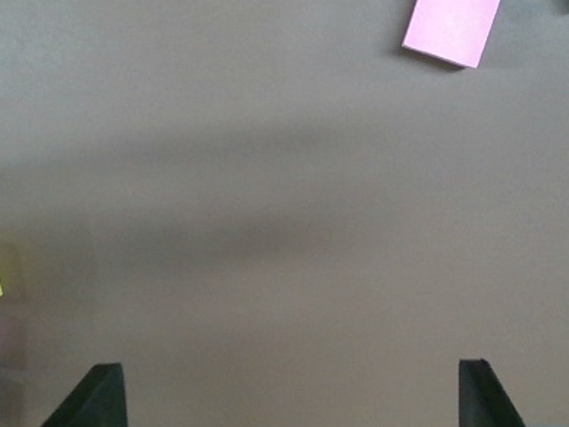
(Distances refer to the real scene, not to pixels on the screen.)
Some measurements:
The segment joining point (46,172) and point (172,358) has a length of 9in.
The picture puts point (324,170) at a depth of 21in.
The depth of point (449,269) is 22in.
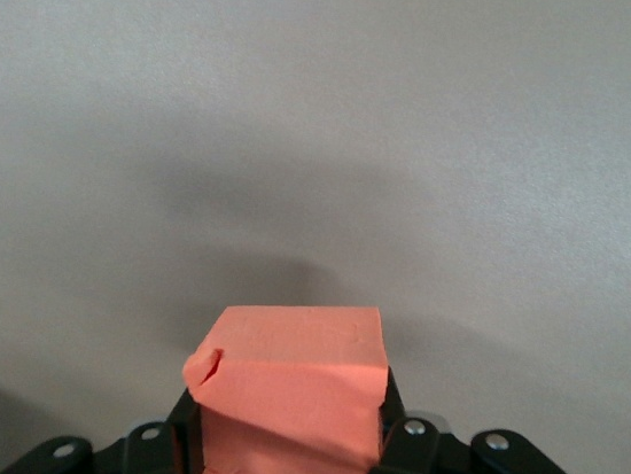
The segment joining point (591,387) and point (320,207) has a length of 7in.
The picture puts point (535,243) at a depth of 9in.
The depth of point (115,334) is 11in.
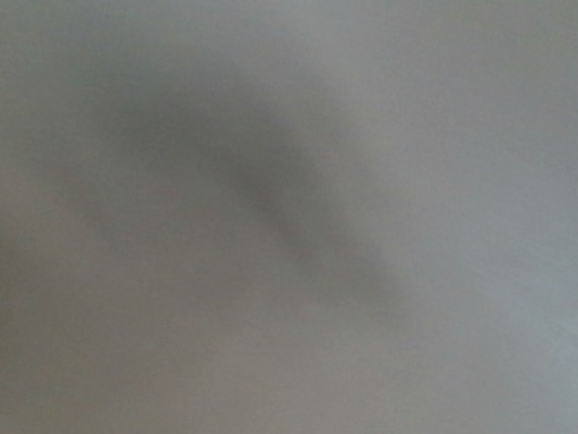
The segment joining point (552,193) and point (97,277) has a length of 10in.
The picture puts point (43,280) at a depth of 14in.
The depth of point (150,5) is 13in.
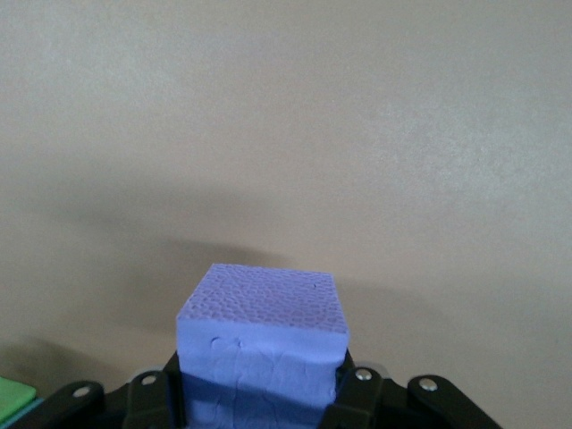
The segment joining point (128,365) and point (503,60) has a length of 14in.
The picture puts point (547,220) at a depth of 9in.
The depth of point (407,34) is 9in.
